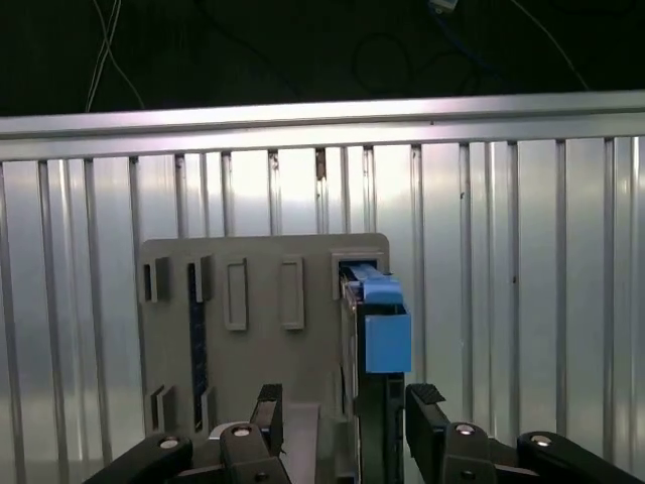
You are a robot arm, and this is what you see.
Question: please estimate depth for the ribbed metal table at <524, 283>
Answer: 33.7cm

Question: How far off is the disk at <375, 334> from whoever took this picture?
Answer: 18.1cm

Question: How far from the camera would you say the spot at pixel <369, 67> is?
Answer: 114.6cm

